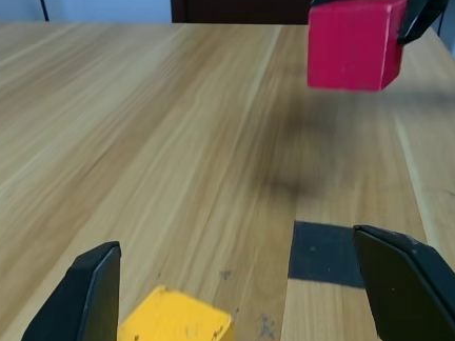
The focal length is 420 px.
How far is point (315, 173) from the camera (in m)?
0.318
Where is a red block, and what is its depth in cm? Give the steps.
Pixel: (353, 47)
Edges: (309, 43), (397, 43)
Apparent size = 397 - 309 = 88 px
Physical size ≈ 4.5 cm
Distance from the camera = focal length · physical size / apparent size = 420 · 4.5 / 88 = 21.5 cm
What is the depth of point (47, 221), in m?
0.276
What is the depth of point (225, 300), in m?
0.220
